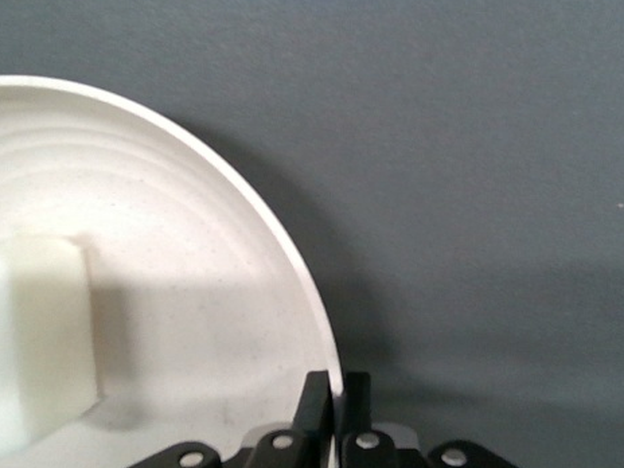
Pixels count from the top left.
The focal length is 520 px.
Prompt: What's the z-distance of the bun near (10, 346) from the camera?
Response: 5.8 inches or so.

Prompt: What's the z-distance of the point at (170, 373) from the camera?
Response: 7.2 inches or so.

Prompt: What's the z-distance of the point at (499, 312) from the camera?
Response: 6.3 inches or so.

Prompt: What's the z-distance of the point at (510, 459) from the camera?
Response: 6.6 inches or so.

Prompt: What's the z-distance of the point at (394, 270) from the camera?
Response: 6.5 inches or so.

